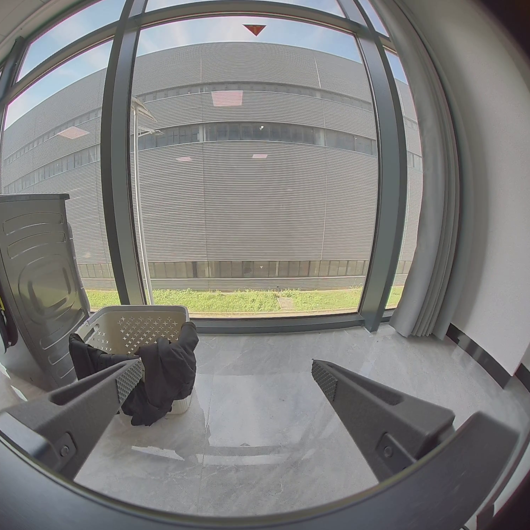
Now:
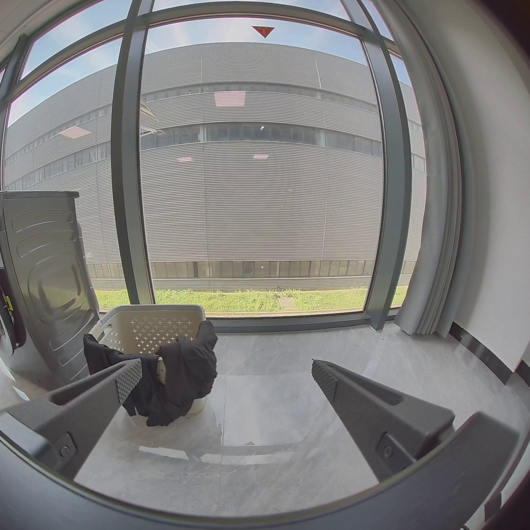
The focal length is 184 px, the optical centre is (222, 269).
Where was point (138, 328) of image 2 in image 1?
[125, 329]
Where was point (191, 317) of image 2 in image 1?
[176, 318]
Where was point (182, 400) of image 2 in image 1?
[161, 401]
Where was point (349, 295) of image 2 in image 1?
[348, 295]
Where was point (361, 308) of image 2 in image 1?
[356, 309]
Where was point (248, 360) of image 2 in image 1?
[237, 362]
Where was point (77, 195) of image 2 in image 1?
[68, 197]
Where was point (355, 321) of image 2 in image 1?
[349, 322]
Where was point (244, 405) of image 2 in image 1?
[229, 407]
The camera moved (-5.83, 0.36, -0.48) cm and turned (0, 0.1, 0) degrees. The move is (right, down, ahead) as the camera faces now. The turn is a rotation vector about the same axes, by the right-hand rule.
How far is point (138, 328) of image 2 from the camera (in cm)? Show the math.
Match in image 1: (125, 329)
Lens distortion: too large to triangulate
Estimated depth ~ 70.4 cm
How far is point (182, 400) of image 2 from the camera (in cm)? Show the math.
Match in image 1: (161, 401)
Lens distortion: too large to triangulate
Estimated depth ~ 42.4 cm
